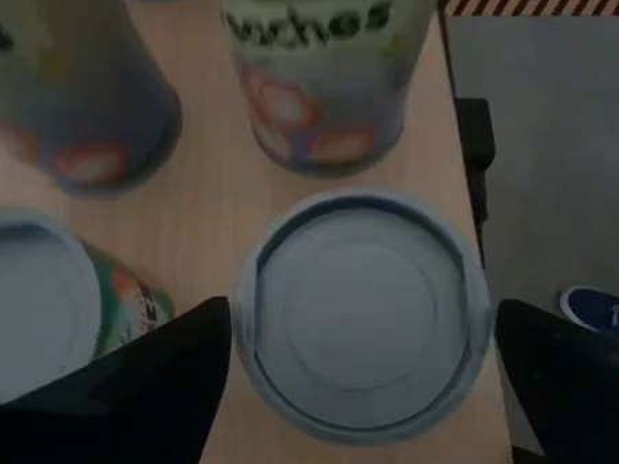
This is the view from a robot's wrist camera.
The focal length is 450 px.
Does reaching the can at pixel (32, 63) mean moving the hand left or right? Left, I think.
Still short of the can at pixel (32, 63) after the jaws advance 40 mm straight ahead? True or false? False
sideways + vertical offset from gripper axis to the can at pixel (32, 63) Move 89 mm to the left and 61 mm up.
